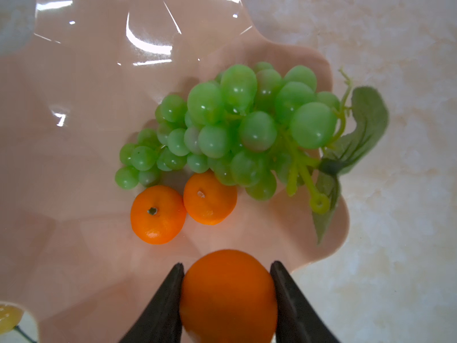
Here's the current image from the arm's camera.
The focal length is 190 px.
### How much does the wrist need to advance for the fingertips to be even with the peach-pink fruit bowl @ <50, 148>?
0.079 meters.

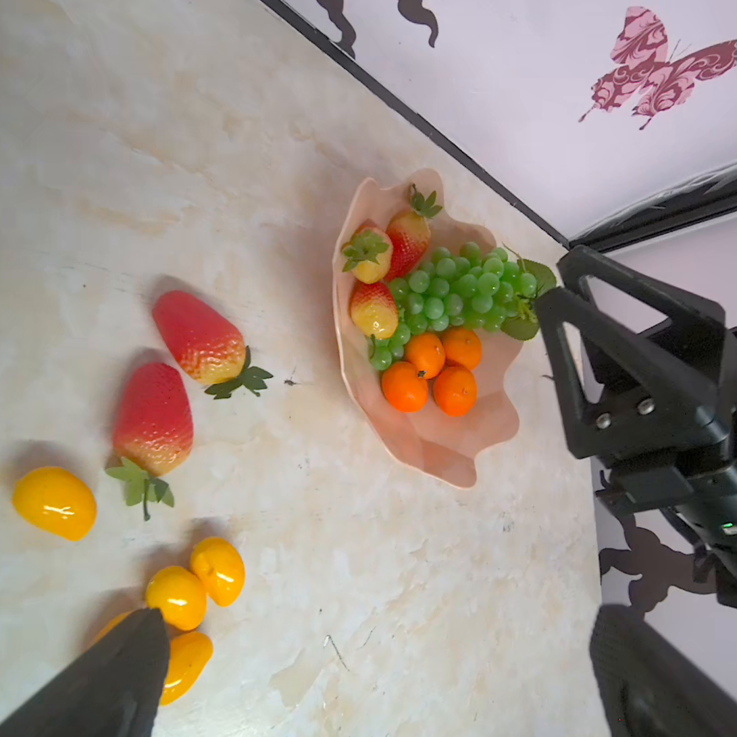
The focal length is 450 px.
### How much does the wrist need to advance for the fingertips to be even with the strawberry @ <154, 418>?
0.146 meters.

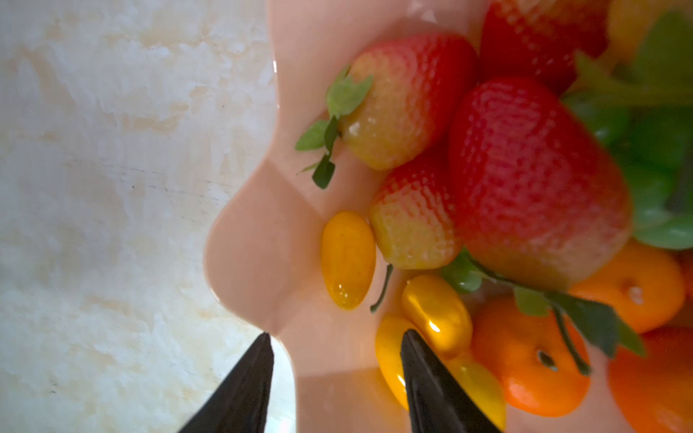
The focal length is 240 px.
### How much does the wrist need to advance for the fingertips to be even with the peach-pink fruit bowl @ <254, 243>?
0.018 meters.

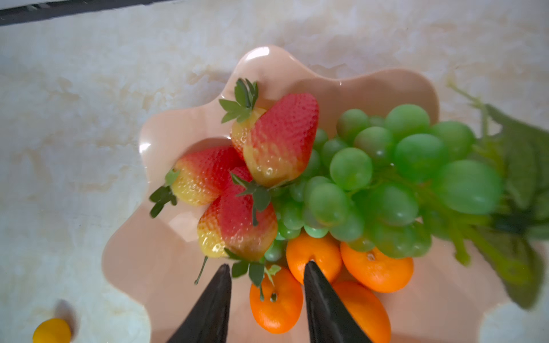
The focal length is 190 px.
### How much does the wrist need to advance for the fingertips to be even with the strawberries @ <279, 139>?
0.035 meters.

